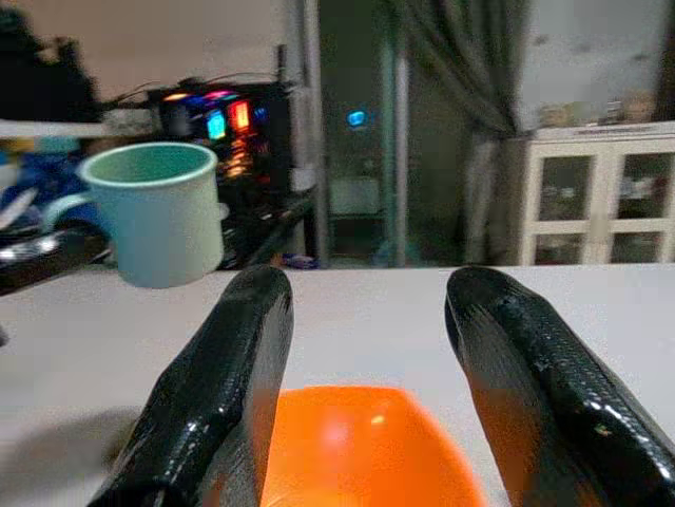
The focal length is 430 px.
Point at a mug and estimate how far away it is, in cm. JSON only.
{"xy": [153, 194], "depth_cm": 24.9}
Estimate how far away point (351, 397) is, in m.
0.298
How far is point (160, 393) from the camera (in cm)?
6.1
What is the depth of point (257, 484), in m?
0.070
